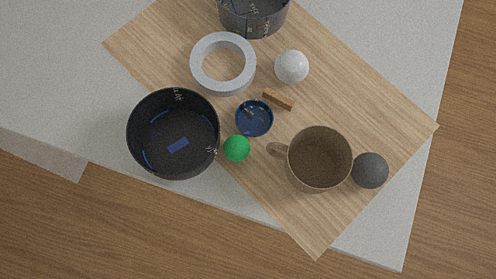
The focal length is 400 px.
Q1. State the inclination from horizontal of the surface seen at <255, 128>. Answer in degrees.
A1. 0

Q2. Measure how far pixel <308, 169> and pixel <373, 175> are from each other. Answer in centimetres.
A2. 10

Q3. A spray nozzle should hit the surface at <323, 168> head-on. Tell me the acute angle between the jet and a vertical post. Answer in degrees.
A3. 0

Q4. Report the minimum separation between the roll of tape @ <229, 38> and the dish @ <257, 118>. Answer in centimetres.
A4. 2

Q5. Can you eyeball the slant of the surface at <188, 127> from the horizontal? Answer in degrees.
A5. 0

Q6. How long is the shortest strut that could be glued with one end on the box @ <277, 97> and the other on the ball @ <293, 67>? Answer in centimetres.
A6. 2

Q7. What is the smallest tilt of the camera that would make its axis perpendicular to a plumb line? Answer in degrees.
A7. 73

